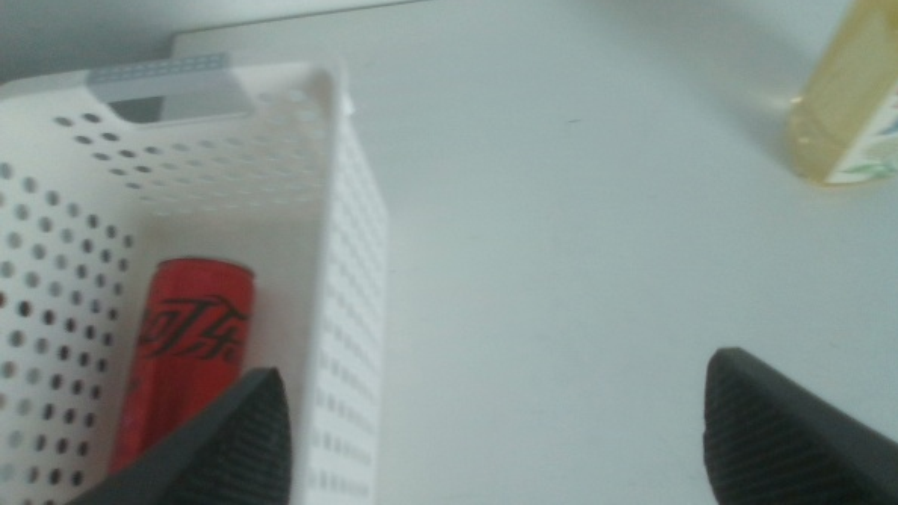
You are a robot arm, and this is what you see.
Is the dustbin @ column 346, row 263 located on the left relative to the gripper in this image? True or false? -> True.
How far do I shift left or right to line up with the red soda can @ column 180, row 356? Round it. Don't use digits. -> Left by sixteen centimetres.
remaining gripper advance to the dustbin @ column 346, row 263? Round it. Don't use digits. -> Nineteen centimetres.
